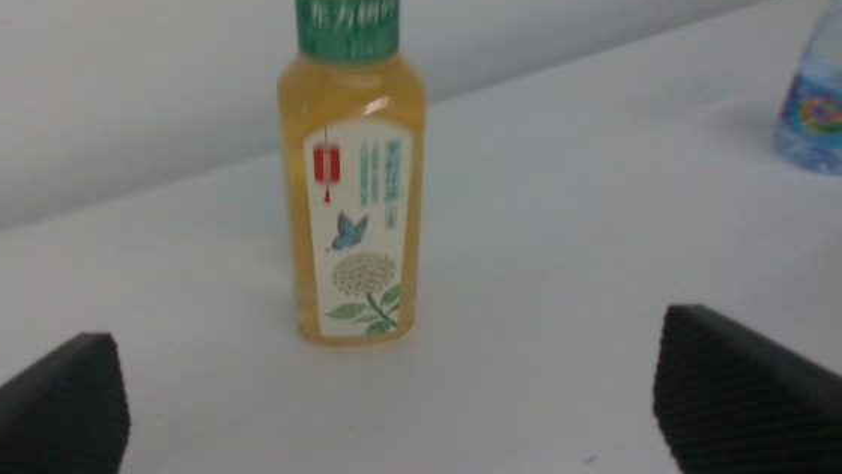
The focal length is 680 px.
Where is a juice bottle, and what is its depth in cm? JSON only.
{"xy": [348, 157], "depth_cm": 27.2}
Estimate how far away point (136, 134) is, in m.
0.49
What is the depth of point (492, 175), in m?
0.46
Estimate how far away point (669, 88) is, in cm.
54.5
